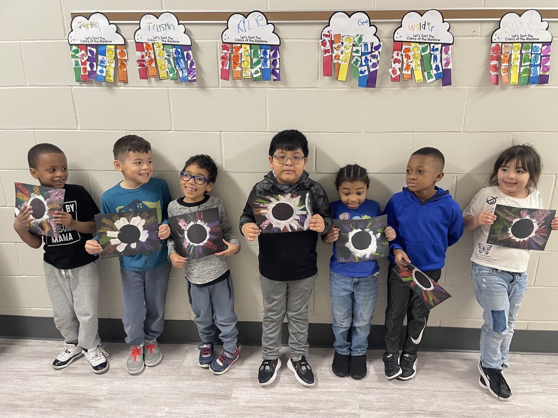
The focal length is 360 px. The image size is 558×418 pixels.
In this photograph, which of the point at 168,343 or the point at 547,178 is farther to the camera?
the point at 168,343

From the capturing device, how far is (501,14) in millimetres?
1631

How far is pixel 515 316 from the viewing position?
1.85 m

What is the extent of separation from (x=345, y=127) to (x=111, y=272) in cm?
158

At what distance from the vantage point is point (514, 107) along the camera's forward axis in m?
1.75

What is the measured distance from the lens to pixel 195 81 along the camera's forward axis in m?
1.78

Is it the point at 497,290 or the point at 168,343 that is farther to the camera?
the point at 168,343

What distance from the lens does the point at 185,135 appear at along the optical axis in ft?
6.13

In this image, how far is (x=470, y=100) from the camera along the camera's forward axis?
175 centimetres

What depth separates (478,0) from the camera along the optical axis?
1.62m

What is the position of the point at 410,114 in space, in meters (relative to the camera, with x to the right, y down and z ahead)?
(0.66, -0.47, 1.78)

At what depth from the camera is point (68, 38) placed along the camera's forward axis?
5.73 feet

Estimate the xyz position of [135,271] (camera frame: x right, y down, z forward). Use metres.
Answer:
(-0.78, 0.34, 1.92)

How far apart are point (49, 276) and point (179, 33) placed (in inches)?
57.8

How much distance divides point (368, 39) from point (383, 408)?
179cm

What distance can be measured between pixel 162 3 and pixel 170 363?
1911 millimetres

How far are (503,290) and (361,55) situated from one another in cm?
136

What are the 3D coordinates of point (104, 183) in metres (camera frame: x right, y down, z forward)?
(-0.97, -0.14, 1.97)

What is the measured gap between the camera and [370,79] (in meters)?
1.73

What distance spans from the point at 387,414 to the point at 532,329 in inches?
42.5

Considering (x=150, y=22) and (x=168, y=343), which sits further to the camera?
(x=168, y=343)
